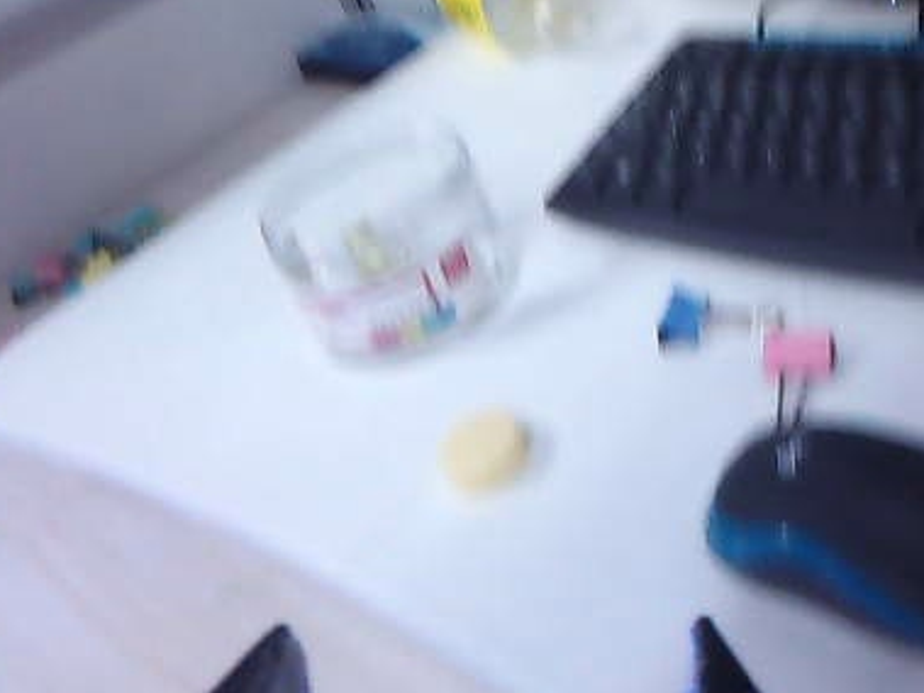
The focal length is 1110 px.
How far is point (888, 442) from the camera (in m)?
0.329
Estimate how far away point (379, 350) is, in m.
0.486
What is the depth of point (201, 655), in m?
0.468
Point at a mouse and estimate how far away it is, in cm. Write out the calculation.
Location: (898, 535)
Edges: (847, 618), (914, 443)
Apparent size = √((914 - 847)² + (618 - 443)²) = 187 px
Actual size ≈ 5.4 cm
Depth = focal length · actual size / apparent size = 1110 · 5.4 / 187 = 32.1 cm
